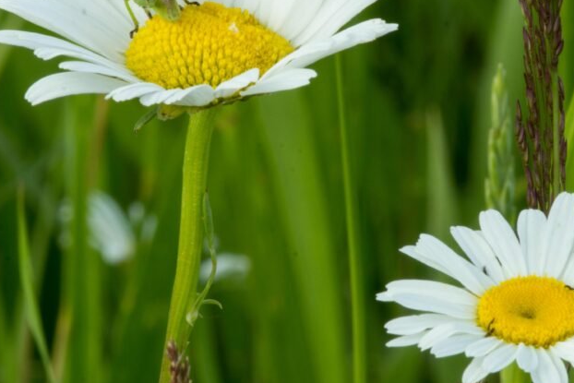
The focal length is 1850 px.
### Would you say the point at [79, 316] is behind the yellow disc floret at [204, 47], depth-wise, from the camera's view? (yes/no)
Yes.

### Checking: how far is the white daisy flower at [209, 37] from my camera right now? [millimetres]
208 millimetres.

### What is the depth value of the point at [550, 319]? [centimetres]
18.9 centimetres.

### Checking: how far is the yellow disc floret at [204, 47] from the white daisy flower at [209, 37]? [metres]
0.002 metres.

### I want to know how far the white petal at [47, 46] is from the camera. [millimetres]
197 millimetres.

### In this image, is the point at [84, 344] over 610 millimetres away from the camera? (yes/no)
No.

